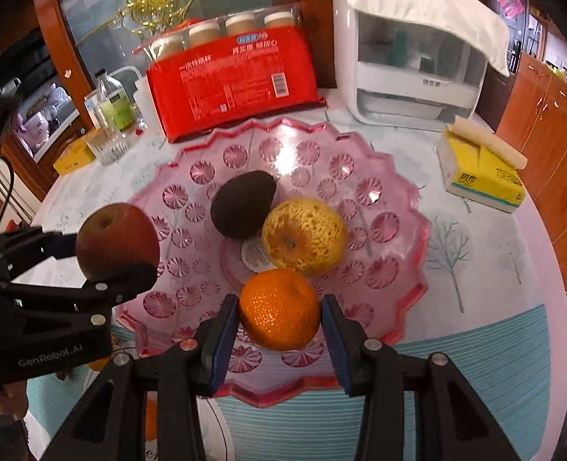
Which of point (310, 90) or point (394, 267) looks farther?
point (310, 90)

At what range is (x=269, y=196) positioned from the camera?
0.214 m

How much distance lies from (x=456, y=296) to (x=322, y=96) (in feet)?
1.399

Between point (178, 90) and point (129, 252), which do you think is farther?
point (178, 90)

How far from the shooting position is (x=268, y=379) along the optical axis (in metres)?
0.116

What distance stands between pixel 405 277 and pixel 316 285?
81 millimetres

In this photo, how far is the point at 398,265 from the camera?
157 millimetres

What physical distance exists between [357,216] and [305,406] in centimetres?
17.8

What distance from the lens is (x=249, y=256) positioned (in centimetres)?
23.1

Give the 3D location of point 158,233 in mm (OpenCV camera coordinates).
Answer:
(-127, 2, 212)

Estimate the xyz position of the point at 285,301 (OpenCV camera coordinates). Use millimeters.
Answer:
(1, 31, 101)

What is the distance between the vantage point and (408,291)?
13.3cm

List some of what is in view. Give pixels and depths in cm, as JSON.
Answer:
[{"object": "orange", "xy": [279, 308], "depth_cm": 9.9}, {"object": "apple", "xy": [116, 239], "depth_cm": 11.6}]

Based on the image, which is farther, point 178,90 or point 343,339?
point 178,90

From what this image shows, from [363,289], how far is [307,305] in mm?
82

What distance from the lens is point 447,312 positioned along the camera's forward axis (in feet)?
0.579

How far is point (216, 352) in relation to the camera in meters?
0.072

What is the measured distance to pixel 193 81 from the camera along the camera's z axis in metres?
0.300
